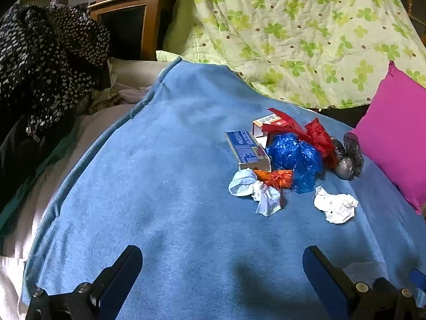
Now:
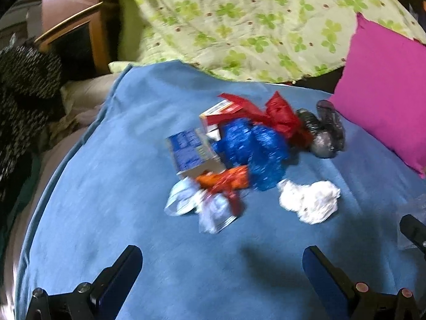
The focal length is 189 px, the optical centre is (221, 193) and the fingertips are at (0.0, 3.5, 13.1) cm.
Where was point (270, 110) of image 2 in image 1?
[312, 132]
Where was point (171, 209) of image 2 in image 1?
[231, 191]
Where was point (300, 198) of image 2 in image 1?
[329, 202]
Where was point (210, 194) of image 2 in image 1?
[265, 185]
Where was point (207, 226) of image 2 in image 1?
[263, 209]
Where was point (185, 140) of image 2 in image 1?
[242, 139]
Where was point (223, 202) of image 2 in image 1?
[276, 193]
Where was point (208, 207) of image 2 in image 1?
[266, 194]
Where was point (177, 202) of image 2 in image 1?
[239, 185]
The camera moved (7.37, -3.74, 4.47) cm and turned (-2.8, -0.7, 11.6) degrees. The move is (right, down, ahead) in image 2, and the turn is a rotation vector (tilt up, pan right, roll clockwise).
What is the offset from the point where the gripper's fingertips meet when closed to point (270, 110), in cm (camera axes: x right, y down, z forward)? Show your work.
Same point in image 1: (312, 132)
Lens distortion: too large to triangulate
Depth by eye ~ 26.6 cm
Right of the camera ~ 7.7 cm
Down from the camera ~ -12.9 cm
Offset = (right, down, depth) - fingertips = (7.7, -12.9, 26.6) - (0.0, 3.5, 13.1) = (7.7, -16.4, 13.5) cm
Between the fingers? no
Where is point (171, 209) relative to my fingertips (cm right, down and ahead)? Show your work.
Same point in image 1: (231, 191)
Lens distortion: small
With the camera's turn undone = (231, 191) rotated by (2.8, 0.7, -11.6) degrees = (232, 180)
Shift in x = 232 - 171 = 61 px
Pixels from centre = 232 - 221 = 11 px
Depth = (focal length * move right - pixels from centre * move ahead) / shift = (189 * 7.37 - 11 * 4.47) / 61 = (1392.93 - 49.17) / 61 = 1343.76 / 61 = 22.0 cm
Right of the camera ~ -6.0 cm
Down from the camera ~ 1.9 cm
Offset = (right, down, depth) - fingertips = (-6.0, 1.9, 22.0) - (0.0, 3.5, 13.1) = (-6.0, -1.6, 8.9) cm
Between the fingers? no
